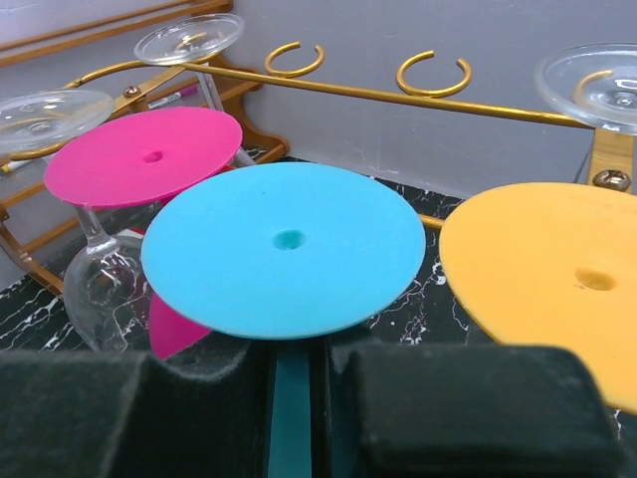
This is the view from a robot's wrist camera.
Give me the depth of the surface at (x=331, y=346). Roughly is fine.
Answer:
roughly 8 cm
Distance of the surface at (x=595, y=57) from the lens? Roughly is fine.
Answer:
roughly 17 cm
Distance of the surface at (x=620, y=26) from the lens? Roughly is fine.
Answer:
roughly 45 cm
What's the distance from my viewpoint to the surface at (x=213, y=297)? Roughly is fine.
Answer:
roughly 9 cm
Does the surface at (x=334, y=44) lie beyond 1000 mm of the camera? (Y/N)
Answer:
N
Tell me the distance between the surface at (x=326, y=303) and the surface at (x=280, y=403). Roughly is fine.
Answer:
roughly 4 cm
